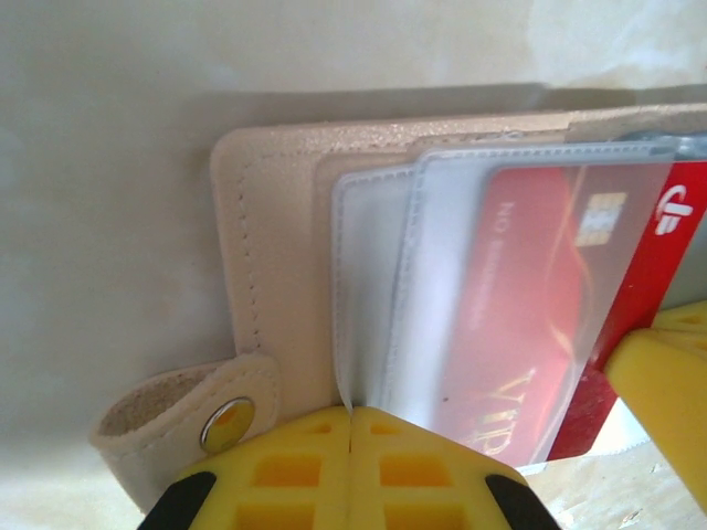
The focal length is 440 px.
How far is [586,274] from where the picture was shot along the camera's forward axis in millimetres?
88

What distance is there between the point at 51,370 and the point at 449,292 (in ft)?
0.224

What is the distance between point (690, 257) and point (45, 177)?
0.428 ft

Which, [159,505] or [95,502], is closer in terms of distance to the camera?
[159,505]

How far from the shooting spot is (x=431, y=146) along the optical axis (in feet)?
0.220

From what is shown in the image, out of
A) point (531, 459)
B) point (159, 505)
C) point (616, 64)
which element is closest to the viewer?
point (159, 505)

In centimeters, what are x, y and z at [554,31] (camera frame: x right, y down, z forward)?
(3.3, -3.8, 6.9)

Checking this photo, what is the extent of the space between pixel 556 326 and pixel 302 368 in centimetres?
5.6

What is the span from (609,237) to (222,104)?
7.5 cm

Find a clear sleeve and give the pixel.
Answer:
(381, 276)

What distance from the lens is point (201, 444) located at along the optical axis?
67 millimetres

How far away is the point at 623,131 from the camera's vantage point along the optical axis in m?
0.081

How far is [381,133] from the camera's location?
0.065m

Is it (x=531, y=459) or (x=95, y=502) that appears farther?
(x=531, y=459)

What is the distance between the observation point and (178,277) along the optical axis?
0.222 ft

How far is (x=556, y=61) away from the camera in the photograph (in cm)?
7.2

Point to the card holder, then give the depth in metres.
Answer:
[275, 242], 0.067 metres

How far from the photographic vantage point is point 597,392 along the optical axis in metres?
0.111

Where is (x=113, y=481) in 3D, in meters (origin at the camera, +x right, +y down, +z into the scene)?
(-0.045, 0.041, 0.084)
